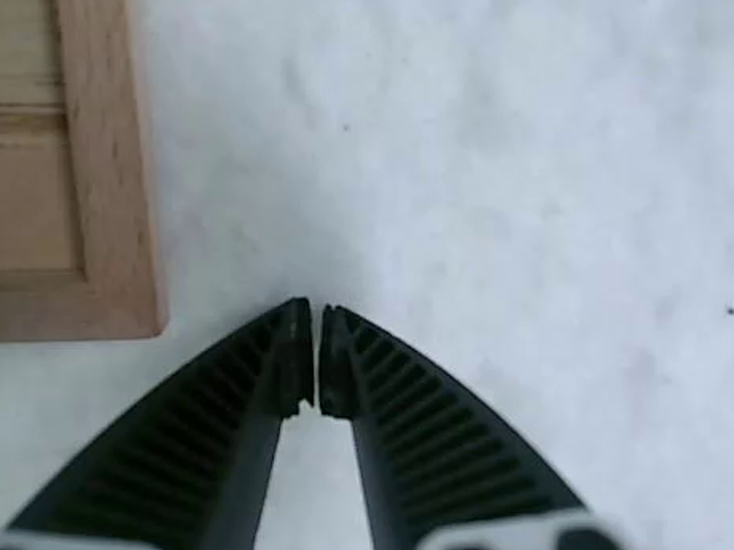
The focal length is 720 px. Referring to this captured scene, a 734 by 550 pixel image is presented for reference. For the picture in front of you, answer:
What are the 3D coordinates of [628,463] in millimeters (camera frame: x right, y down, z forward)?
(47, 34, 134)

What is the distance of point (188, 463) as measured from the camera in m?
0.09

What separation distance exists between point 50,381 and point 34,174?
1.44 inches

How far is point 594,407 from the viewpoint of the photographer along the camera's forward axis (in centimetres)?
13.0

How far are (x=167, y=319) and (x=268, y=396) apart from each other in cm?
2.5

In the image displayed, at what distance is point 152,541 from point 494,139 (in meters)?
0.08

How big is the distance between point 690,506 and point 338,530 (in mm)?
65

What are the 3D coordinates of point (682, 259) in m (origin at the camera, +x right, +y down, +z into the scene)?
(0.053, -0.003, 0.123)

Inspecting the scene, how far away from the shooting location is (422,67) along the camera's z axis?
0.368 ft

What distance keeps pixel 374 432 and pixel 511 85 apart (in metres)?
0.06

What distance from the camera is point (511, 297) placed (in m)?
0.12

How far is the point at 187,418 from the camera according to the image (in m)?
0.10

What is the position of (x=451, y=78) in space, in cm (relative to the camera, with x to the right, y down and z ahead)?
(1.3, -3.1, 11.3)

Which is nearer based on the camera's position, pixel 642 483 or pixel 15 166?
pixel 15 166

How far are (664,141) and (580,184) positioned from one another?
15 millimetres

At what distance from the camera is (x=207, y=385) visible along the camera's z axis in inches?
4.19

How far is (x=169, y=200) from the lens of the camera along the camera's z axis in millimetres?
117

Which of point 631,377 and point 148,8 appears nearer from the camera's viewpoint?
point 148,8

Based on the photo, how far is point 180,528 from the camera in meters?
0.08

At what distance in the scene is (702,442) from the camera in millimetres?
133

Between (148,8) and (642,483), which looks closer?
(148,8)
